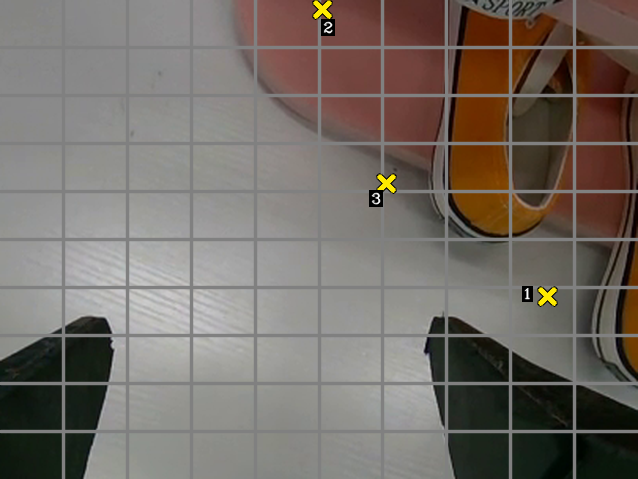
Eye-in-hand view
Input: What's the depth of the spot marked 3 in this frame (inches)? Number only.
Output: 15.4
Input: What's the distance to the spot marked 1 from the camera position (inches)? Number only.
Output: 15.6
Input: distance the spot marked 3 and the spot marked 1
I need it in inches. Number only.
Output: 4.9
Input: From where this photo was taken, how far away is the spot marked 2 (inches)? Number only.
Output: 14.8
